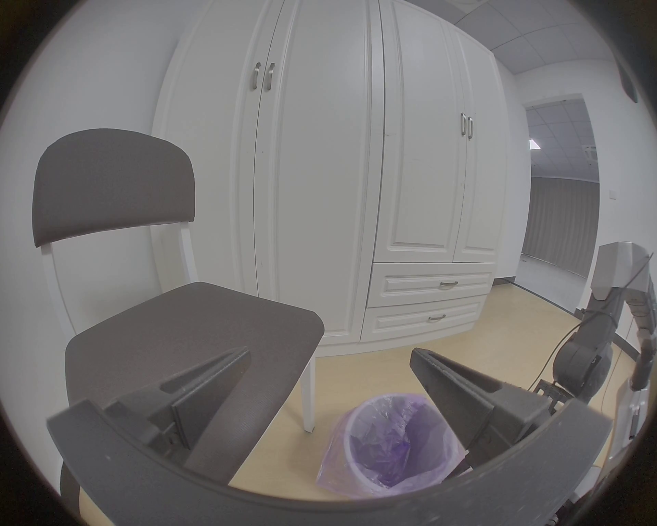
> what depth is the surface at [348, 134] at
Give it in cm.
Around 47.6 cm.
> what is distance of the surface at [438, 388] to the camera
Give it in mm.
Around 63 mm.
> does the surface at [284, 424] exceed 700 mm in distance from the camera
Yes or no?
No.
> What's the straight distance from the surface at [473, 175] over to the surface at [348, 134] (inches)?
Around 22.7 in.
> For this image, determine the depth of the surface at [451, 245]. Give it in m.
Around 0.661 m.
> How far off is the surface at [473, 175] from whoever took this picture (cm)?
Around 58.2 cm.
